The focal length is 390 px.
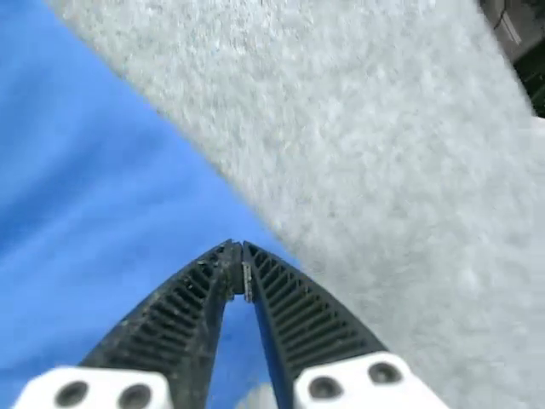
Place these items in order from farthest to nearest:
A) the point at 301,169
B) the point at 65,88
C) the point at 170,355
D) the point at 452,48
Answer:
the point at 452,48 → the point at 301,169 → the point at 65,88 → the point at 170,355

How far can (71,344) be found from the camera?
17.9cm

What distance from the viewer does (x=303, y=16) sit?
0.703ft

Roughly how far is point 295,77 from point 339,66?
1.12 inches

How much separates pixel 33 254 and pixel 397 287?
7.69 inches

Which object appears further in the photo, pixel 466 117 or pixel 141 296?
pixel 466 117

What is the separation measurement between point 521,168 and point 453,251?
0.259 ft

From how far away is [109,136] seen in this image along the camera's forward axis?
0.600 ft

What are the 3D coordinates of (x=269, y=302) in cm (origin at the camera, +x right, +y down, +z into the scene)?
(0.0, 2.8, 10.5)

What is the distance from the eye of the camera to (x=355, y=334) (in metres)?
0.09

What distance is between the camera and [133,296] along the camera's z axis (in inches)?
7.34

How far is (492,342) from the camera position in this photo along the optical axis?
0.853ft

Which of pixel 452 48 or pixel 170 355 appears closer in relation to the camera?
pixel 170 355

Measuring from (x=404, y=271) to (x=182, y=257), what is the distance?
134 millimetres

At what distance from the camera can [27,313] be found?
17.3cm

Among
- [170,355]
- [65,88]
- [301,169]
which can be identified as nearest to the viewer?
[170,355]

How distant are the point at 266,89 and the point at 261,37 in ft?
0.09

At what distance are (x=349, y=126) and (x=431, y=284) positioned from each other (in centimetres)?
11.2

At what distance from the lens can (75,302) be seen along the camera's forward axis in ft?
0.59

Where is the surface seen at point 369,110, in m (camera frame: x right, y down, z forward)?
(0.059, -0.052, 0.227)

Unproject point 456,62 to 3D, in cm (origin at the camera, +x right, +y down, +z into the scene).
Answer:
(12.0, -8.7, 24.7)

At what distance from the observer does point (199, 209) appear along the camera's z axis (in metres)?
0.19
